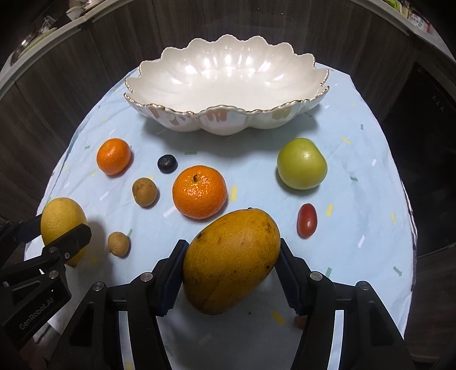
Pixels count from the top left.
Query: Give the position of the blueberry in the camera frame (x forward, y right, z up), in inches.
Result: 6.9, -2.6, 1.3
Query: xyz of the orange-yellow mango relative to the camera, in inches, axes x forward, y right, z up.
Result: 3.4, 0.0, -1.3
